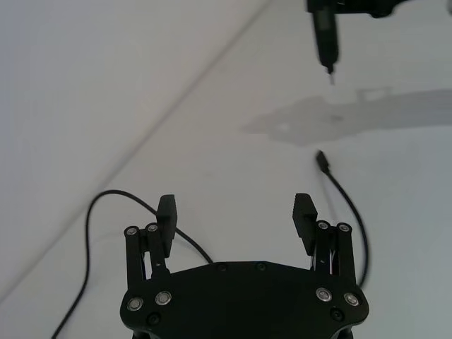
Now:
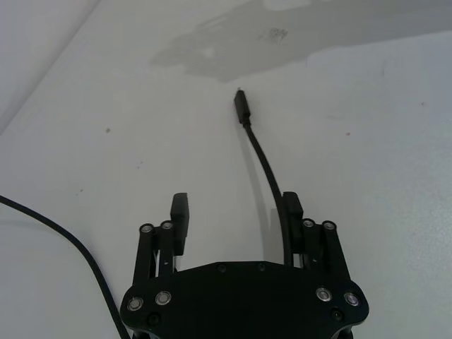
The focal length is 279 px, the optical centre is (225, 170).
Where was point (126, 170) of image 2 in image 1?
[240, 199]
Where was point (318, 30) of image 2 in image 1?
[364, 118]
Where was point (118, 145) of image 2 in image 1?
[230, 183]
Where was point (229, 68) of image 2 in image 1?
[304, 138]
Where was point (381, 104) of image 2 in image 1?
[413, 166]
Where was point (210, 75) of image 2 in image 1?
[292, 142]
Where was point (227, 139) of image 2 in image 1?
[309, 183]
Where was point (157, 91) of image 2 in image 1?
[254, 150]
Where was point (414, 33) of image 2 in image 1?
[430, 124]
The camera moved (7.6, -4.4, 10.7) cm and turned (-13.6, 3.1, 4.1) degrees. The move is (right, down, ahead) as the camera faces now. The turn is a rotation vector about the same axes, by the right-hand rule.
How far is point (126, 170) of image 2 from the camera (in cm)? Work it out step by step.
In image 1: (240, 199)
Lens distortion: small
Without the rotation = (240, 199) rotated by (13.6, -3.1, -4.1) degrees = (225, 132)
Disparity in x = 225 - 126 = 99 px
Pixels from centre = 225 - 225 = 0 px
Depth = (focal length · move right - pixels from centre · move ahead) / disparity = (279 · 7.6 - 0 · 10.7) / 99 = (2120.4 - 0) / 99 = 2120.4 / 99 = 21.4 cm
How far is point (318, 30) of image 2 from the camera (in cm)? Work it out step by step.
In image 1: (364, 118)
Lens distortion: small
Without the rotation = (364, 118) rotated by (13.6, -3.1, -4.1) degrees = (349, 37)
Disparity in x = 349 - 318 = 31 px
Pixels from centre = 349 - 225 = 124 px
Depth = (focal length · move right - pixels from centre · move ahead) / disparity = (279 · 7.6 - 124 · 10.7) / 31 = (2120.4 - 1326.8) / 31 = 793.6 / 31 = 25.6 cm
